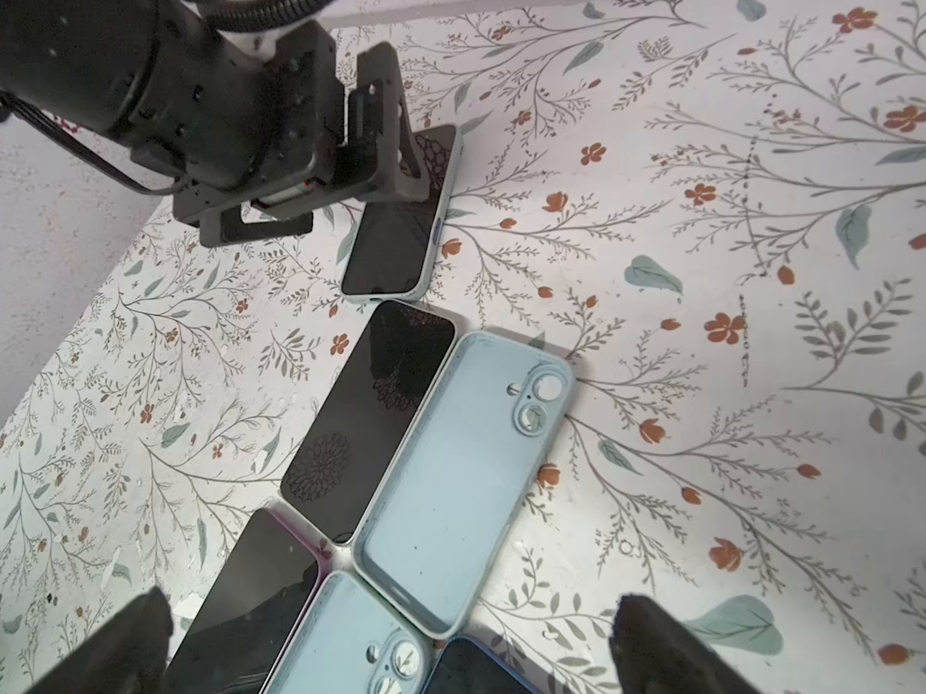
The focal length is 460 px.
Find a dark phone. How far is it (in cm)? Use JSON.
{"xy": [356, 431], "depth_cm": 30.1}
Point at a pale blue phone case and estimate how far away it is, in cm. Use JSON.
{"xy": [462, 471], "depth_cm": 26.4}
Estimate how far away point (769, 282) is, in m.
0.23
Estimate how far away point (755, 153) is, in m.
0.26
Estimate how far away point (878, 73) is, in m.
0.24
